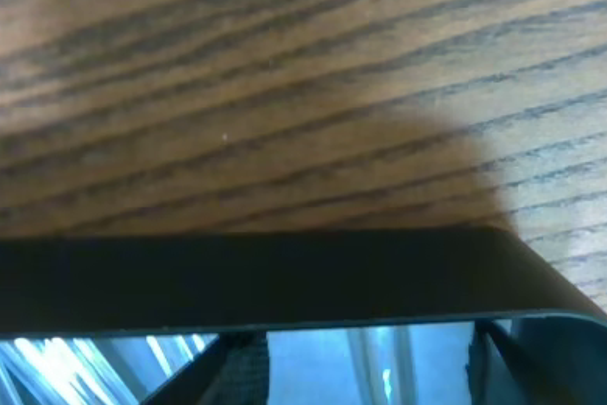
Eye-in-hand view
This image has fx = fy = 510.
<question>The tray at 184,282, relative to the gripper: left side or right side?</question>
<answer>Going by the photo, left.</answer>
